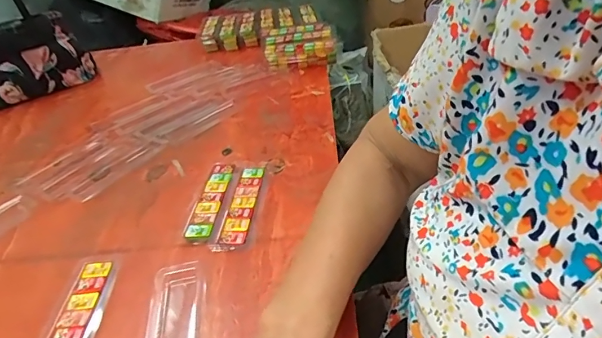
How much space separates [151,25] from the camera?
1026 mm

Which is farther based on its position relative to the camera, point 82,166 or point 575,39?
point 82,166

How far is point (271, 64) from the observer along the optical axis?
707 millimetres

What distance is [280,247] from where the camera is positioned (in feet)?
1.329

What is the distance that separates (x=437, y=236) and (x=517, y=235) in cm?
5.7

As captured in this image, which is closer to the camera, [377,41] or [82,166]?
[82,166]

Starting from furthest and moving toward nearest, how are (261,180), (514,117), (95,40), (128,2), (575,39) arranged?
(95,40) > (128,2) > (261,180) > (514,117) > (575,39)

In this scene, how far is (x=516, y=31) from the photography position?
197mm

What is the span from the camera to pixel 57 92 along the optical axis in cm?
75.3

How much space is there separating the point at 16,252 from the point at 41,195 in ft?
0.289

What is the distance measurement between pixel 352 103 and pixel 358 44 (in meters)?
0.366

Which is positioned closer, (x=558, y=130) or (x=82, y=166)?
(x=558, y=130)

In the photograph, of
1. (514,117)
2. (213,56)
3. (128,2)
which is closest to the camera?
(514,117)

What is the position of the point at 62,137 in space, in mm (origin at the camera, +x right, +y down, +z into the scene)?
(-350, -46, 614)

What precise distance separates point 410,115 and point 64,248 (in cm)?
37.2

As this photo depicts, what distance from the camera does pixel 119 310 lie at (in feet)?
1.186

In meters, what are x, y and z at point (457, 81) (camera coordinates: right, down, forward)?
(0.093, -0.052, 0.248)

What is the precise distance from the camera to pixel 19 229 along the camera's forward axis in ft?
1.516

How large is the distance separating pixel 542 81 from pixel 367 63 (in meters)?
1.161

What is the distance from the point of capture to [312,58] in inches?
28.03

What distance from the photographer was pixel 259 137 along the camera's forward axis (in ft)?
1.852

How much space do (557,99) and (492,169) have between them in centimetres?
4.6

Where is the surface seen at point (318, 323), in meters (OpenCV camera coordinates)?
(0.011, 0.099, 0.269)
